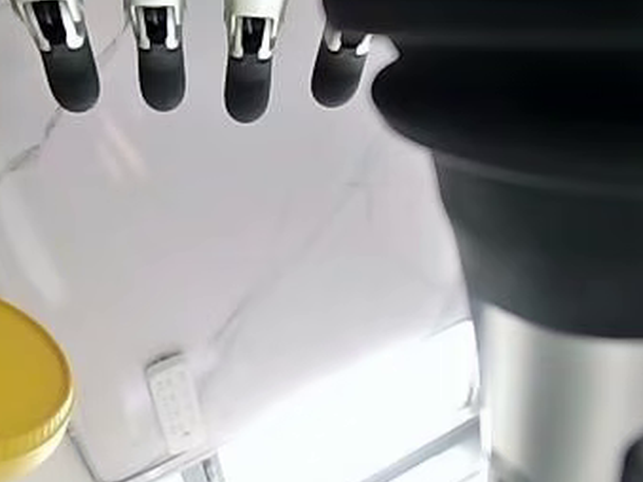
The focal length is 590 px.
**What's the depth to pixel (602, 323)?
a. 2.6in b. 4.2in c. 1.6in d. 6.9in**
a. 2.6in

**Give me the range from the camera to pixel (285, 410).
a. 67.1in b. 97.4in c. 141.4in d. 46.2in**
d. 46.2in

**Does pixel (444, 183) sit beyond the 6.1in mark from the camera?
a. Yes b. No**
b. No

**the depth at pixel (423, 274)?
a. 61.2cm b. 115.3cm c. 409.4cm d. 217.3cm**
b. 115.3cm

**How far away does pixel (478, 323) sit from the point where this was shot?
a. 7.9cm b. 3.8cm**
a. 7.9cm

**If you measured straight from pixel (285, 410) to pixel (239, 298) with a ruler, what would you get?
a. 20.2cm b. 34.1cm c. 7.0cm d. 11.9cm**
b. 34.1cm

